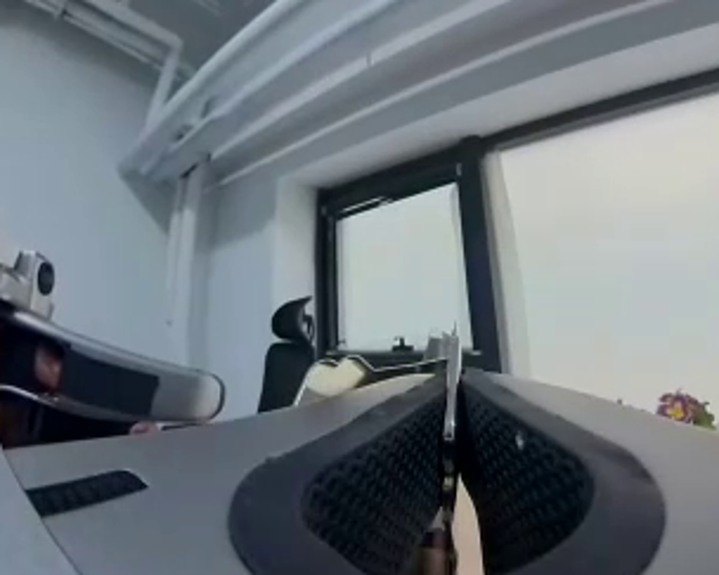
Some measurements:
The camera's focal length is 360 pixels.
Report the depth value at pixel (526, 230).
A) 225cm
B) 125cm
B) 125cm
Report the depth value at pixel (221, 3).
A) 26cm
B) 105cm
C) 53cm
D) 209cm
D) 209cm
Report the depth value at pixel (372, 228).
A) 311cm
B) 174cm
B) 174cm
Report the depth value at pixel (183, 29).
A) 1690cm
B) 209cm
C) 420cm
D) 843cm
B) 209cm
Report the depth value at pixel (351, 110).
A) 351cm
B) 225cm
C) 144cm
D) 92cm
C) 144cm
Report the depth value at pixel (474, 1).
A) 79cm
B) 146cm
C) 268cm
A) 79cm
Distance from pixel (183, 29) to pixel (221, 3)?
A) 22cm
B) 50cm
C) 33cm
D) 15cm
C) 33cm
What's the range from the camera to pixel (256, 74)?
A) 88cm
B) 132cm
B) 132cm
